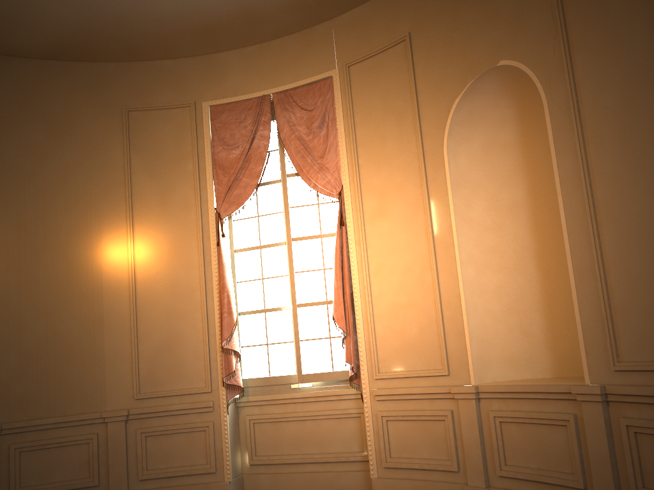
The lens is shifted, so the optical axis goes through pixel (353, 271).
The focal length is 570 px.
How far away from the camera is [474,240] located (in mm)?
4383

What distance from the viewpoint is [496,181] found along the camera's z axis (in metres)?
4.46

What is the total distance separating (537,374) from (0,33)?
17.6ft

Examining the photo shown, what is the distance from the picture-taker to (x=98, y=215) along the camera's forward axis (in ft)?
17.5

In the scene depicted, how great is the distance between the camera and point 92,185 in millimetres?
5381

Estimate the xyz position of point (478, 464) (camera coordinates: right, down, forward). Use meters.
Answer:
(0.90, 1.38, 4.06)

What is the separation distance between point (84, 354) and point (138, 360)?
474mm

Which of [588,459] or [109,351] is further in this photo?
[109,351]

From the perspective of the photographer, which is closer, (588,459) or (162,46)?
(588,459)

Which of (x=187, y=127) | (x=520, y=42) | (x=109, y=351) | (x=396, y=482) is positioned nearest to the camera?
(x=520, y=42)

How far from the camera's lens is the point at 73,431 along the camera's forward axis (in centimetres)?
501

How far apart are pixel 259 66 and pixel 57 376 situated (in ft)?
11.2

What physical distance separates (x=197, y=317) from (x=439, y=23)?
3.31m

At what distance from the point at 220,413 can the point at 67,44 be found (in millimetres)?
3690

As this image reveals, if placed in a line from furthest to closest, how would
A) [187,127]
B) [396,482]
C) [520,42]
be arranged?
[187,127] > [396,482] > [520,42]

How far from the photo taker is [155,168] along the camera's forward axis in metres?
5.49

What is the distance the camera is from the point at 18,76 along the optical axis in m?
5.33

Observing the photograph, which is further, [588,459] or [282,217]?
[282,217]

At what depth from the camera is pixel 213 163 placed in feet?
17.9

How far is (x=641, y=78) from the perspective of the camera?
299 cm

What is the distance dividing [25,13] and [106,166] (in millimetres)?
1400

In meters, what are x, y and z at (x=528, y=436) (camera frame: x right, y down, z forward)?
(1.18, 1.11, 3.81)

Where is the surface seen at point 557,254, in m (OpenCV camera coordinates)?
(1.49, -0.12, 4.14)
